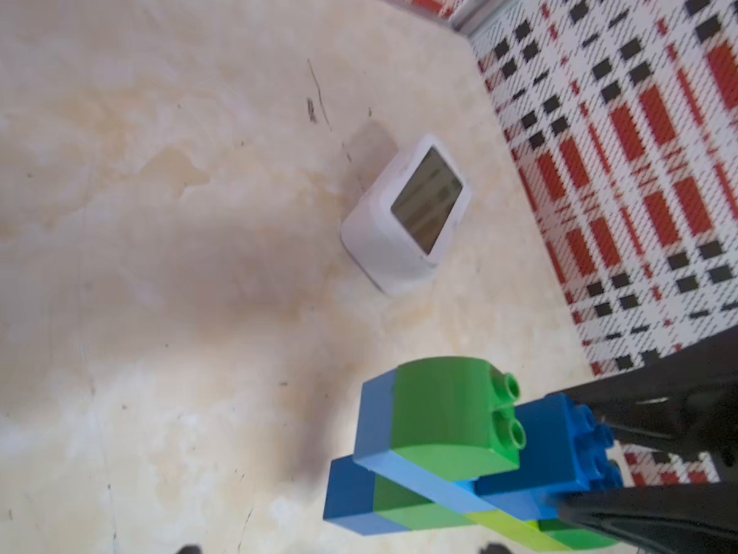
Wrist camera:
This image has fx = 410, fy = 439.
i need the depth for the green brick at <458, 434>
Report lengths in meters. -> The depth is 0.130 meters.
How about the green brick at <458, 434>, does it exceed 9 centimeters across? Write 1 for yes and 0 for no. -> 0
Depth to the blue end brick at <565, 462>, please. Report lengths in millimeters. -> That's 140 millimeters.
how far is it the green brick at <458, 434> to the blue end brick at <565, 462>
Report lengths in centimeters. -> Around 4.2 centimeters, point to point.
